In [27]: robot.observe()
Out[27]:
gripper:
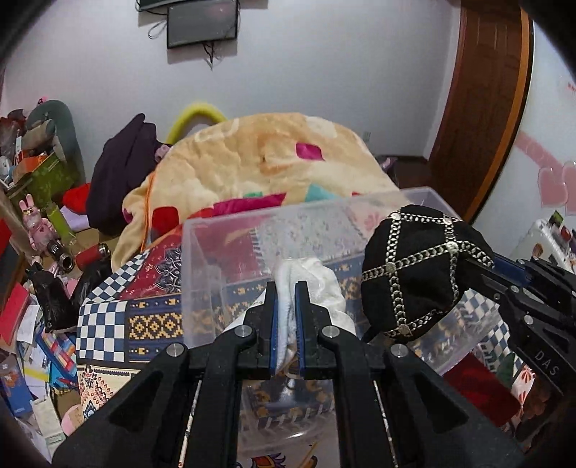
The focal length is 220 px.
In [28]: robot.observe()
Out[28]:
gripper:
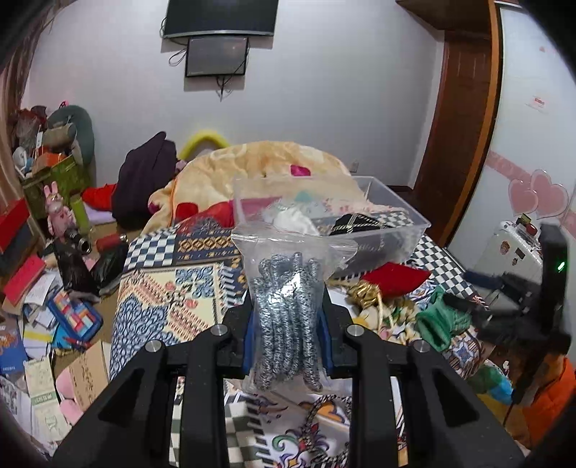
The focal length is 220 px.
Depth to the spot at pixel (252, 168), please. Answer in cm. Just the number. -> 79.9
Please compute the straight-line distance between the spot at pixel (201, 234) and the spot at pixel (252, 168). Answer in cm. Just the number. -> 52.7
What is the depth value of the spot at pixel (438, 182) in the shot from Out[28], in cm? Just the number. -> 186.4
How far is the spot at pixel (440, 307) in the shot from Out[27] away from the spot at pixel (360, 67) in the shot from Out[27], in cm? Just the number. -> 168.8
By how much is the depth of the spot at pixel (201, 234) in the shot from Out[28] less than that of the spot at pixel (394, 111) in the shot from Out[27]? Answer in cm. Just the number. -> 119.5
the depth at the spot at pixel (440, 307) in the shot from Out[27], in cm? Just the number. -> 11.7
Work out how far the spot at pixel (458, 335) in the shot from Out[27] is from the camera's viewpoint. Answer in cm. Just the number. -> 16.5
